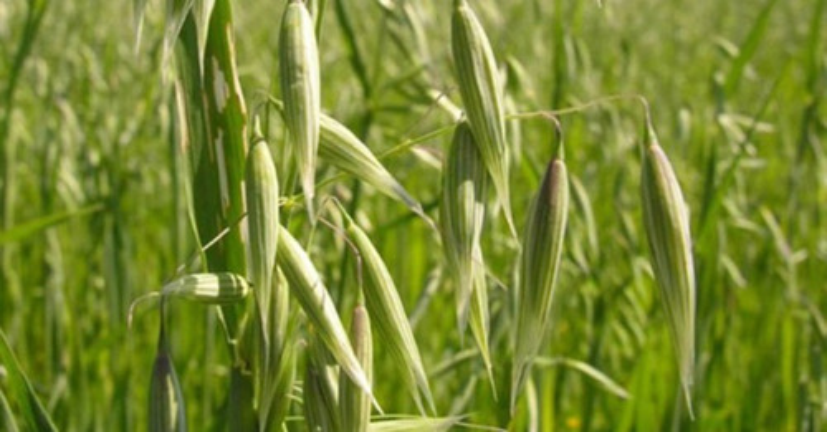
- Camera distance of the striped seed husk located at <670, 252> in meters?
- ~0.163 meters
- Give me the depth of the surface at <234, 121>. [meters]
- ~0.170 meters
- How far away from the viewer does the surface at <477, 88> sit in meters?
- ~0.163 meters
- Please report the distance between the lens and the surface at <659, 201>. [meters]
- ~0.163 meters
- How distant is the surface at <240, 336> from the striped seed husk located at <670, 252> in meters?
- ~0.039 meters
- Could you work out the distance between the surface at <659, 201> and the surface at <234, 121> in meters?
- ~0.039 meters
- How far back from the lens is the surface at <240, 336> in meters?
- ~0.168 meters
